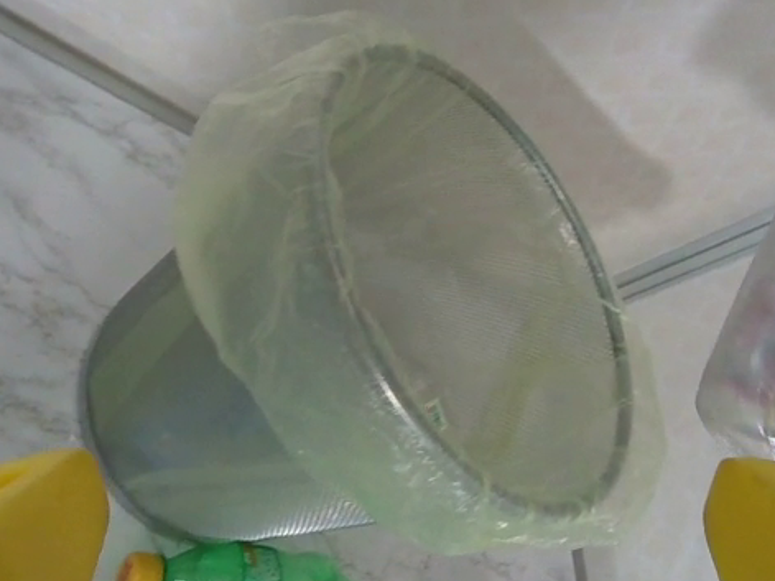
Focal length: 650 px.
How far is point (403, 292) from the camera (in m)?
0.515
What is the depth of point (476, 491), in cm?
25.2
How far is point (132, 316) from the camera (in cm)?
39.2
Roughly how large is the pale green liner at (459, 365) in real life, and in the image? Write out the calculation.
Real size ≈ 27.4 cm
Edges: (252, 77), (589, 544)
Size in pixels = √((589 − 252)² + (544 − 77)²) = 576 px
